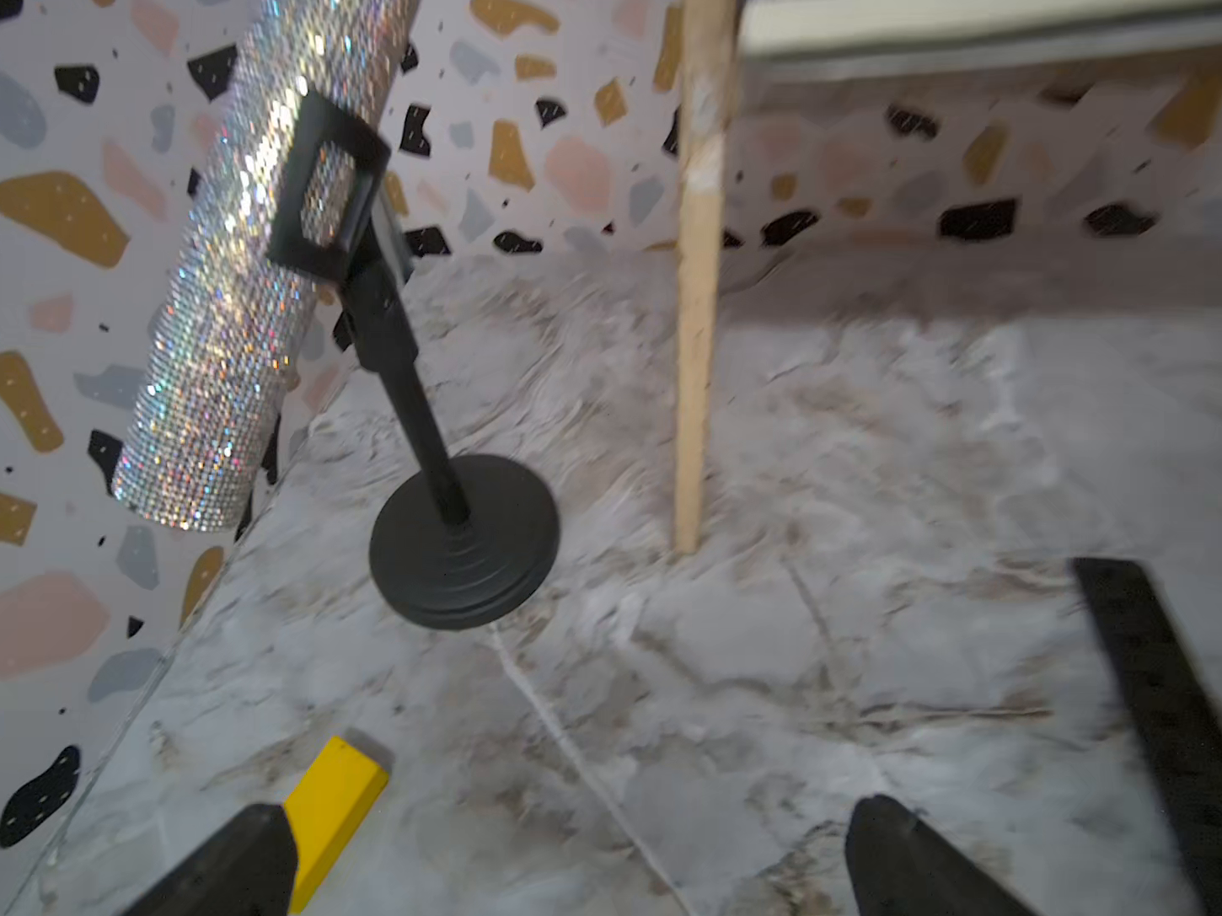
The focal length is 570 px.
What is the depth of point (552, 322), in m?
0.465
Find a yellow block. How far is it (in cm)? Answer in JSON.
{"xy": [345, 779], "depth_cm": 25.7}
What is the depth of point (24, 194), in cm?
30.6
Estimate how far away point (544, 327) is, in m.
0.462
